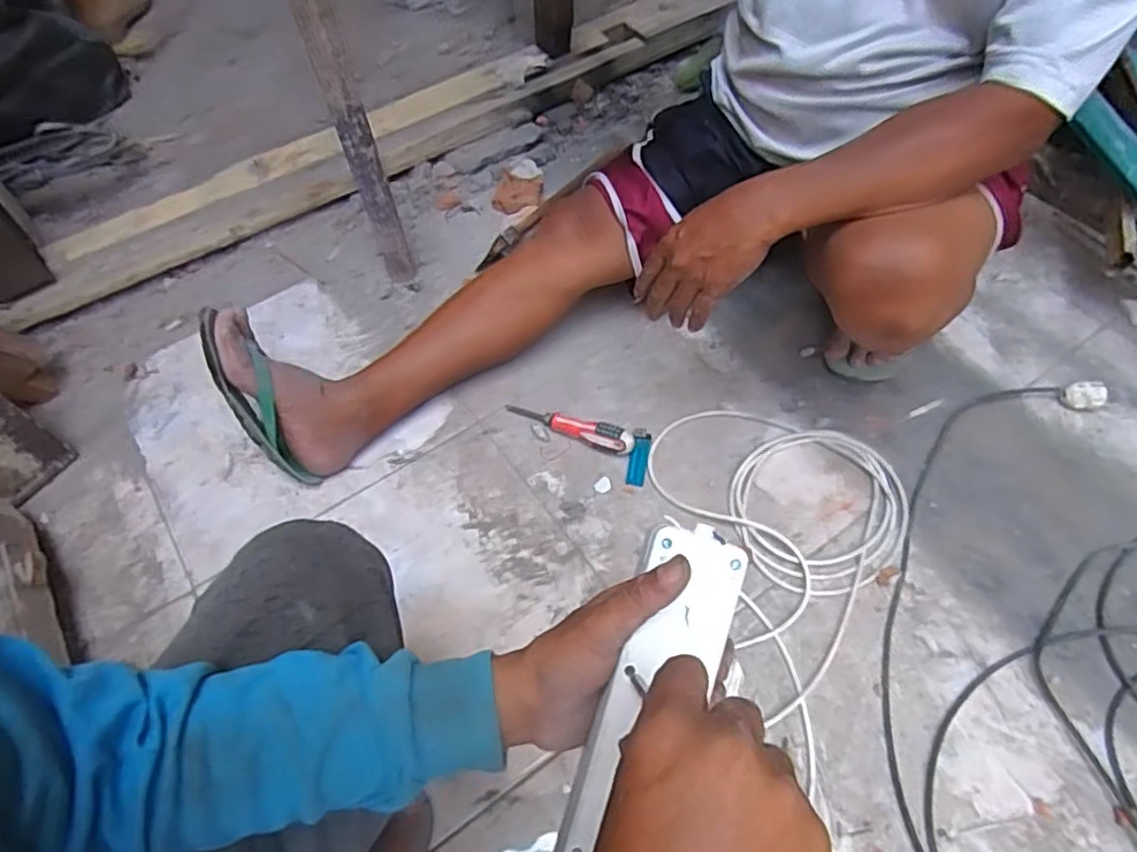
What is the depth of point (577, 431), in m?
0.88
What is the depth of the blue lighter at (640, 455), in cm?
87.9
